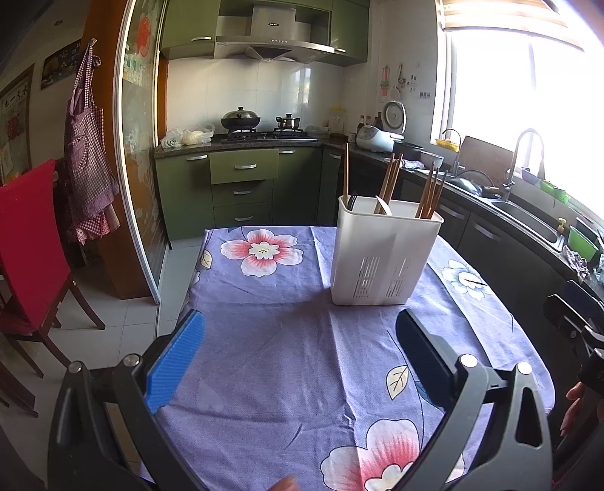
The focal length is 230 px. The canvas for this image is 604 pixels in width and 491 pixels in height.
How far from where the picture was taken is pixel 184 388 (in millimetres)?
213

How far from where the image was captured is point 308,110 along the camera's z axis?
6.776ft

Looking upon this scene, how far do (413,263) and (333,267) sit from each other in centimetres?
12.2

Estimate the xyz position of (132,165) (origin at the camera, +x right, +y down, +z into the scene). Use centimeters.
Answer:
(-90.4, -44.6, 95.6)

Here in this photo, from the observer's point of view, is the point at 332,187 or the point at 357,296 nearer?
the point at 357,296

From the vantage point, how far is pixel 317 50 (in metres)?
1.368

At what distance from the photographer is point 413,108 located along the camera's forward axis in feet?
4.639

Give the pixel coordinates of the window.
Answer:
(528, 94)

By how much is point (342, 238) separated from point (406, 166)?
38.61 inches

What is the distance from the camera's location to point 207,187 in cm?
156.8

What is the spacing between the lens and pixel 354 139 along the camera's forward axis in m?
1.946

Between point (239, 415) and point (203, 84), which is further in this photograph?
point (203, 84)

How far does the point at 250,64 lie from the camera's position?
5.284ft

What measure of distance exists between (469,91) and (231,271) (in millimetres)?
1838

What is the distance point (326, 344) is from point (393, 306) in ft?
0.453

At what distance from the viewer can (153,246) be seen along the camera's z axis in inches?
50.93

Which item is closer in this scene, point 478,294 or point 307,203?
point 478,294

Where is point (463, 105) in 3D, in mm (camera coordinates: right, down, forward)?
(1167, -1019, 1110)
